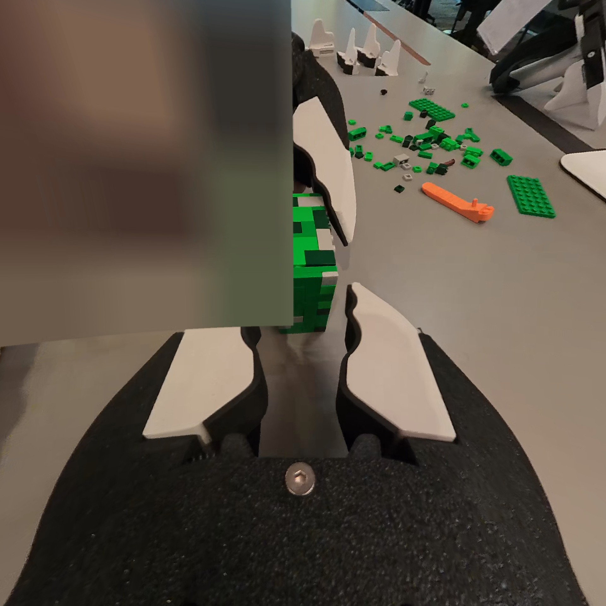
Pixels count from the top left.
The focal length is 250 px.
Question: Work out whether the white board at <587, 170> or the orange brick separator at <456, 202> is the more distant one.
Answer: white board

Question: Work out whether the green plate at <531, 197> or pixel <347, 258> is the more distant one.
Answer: green plate at <531, 197>

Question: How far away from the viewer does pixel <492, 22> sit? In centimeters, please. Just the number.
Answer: 219.3

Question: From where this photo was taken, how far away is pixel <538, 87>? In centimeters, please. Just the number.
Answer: 44.2

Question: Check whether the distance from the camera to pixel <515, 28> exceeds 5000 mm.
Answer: no

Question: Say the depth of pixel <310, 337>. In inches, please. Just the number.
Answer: 7.0

